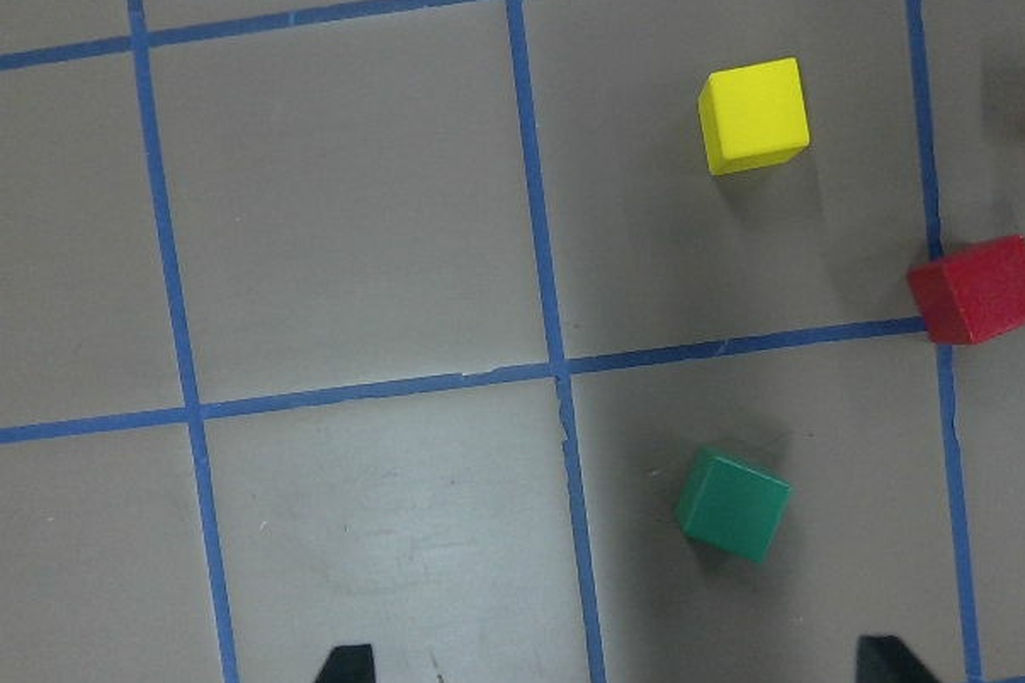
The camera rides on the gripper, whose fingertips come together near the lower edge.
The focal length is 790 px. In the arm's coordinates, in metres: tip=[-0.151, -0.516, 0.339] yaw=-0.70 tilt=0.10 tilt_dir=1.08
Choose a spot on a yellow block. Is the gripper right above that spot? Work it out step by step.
Yellow block: pixel (753, 116)
Spot straight below the gripper: (585, 458)
Offset right in the picture ~ 0.098 m
Offset up in the picture ~ 0.196 m
Picture right, in the arm's axes = (cos(yaw), sin(yaw)) = (cos(-0.70), sin(-0.70)) = (0.765, -0.644)
Picture up, in the arm's axes = (-sin(yaw), cos(yaw)) = (0.644, 0.765)
Move = offset right * picture right + offset up * picture up = 0.098 * (0.765, -0.644) + 0.196 * (0.644, 0.765) = (0.201, 0.087) m
Goal = tip + move = (-0.151, -0.516) + (0.201, 0.087) = (0.050, -0.429) m
Length of the move = sqrt(0.201**2 + 0.087**2) = 0.219 m
Lined up (within 0.02 m)? 0.219 >= 0.02, so no
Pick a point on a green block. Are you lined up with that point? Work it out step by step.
Green block: pixel (731, 508)
Spot straight below the gripper: (585, 458)
Offset right in the picture ~ 0.082 m
Offset up in the picture ~ -0.025 m
Picture right, in the arm's axes = (cos(yaw), sin(yaw)) = (cos(-0.70), sin(-0.70)) = (0.765, -0.644)
Picture up, in the arm's axes = (-sin(yaw), cos(yaw)) = (0.644, 0.765)
Move = offset right * picture right + offset up * picture up = 0.082 * (0.765, -0.644) + (-0.025) * (0.644, 0.765) = (0.047, -0.072) m
Goal = tip + move = (-0.151, -0.516) + (0.047, -0.072) = (-0.104, -0.588) m
Length of the move = sqrt(0.047**2 + (-0.072)**2) = 0.086 m
Lined up (within 0.02 m)? 0.086 >= 0.02, so no
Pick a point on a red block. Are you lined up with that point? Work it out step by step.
Red block: pixel (976, 294)
Spot straight below the gripper: (585, 458)
Offset right in the picture ~ 0.222 m
Offset up in the picture ~ 0.094 m
Picture right, in the arm's axes = (cos(yaw), sin(yaw)) = (cos(-0.70), sin(-0.70)) = (0.765, -0.644)
Picture up, in the arm's axes = (-sin(yaw), cos(yaw)) = (0.644, 0.765)
Move = offset right * picture right + offset up * picture up = 0.222 * (0.765, -0.644) + 0.094 * (0.644, 0.765) = (0.230, -0.071) m
Goal = tip + move = (-0.151, -0.516) + (0.230, -0.071) = (0.079, -0.587) m
Length of the move = sqrt(0.230**2 + (-0.071)**2) = 0.241 m
Lined up (within 0.02 m)? 0.241 >= 0.02, so no
